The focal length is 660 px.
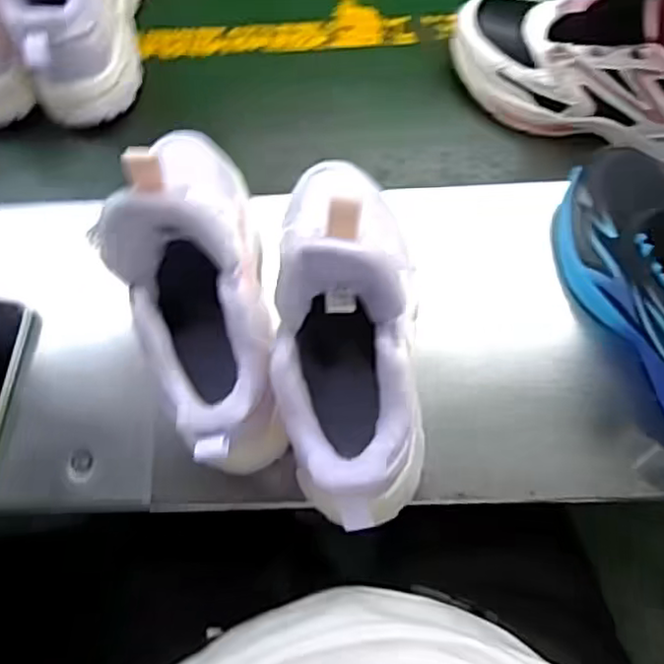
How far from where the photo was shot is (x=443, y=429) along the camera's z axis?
46.7 cm

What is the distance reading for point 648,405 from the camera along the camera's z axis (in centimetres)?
46.3

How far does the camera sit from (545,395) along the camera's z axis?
471 mm

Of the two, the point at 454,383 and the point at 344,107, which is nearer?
the point at 454,383

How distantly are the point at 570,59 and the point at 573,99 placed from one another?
1.20 inches

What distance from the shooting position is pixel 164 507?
0.465m

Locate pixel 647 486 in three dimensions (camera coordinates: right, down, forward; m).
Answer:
(0.208, 0.101, 0.449)

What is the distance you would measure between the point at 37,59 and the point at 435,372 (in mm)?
380

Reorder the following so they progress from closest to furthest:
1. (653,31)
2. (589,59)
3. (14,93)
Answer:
(653,31) < (589,59) < (14,93)

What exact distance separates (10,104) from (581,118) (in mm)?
478

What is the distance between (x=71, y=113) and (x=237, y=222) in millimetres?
228

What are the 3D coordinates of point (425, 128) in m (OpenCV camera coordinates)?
(0.080, -0.176, 0.561)

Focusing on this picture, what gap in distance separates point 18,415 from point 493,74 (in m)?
0.456

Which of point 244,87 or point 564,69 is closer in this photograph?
point 564,69

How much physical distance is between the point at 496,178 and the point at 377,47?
0.168 meters

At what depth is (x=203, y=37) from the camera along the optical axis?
592mm

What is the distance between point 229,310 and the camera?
371 millimetres

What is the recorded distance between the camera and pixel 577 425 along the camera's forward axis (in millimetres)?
467

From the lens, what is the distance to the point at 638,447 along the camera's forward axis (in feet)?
1.507

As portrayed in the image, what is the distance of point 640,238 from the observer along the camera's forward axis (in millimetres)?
426

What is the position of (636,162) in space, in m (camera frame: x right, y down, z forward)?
(0.206, -0.116, 0.449)

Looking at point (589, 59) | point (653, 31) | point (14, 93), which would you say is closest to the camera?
point (653, 31)

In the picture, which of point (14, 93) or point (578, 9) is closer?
point (578, 9)
